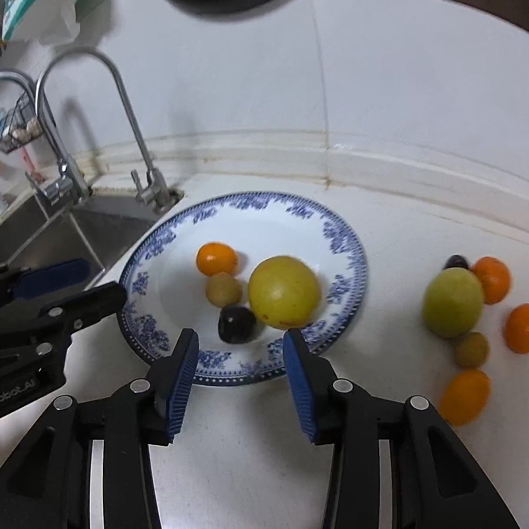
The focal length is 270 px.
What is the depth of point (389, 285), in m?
0.194
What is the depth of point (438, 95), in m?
0.181
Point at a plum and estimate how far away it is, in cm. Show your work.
Pixel: (237, 323)
Edges: (239, 304), (239, 343)
Apparent span = 343 - 304 = 39 px
Physical span ≈ 2.7 cm
Distance from the camera = focal length * physical span / apparent span = 270 * 2.7 / 39 = 18.7 cm
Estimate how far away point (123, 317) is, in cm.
20.4
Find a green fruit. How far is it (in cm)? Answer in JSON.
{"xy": [452, 302], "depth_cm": 13.2}
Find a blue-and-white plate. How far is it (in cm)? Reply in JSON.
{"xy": [280, 202], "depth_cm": 28.4}
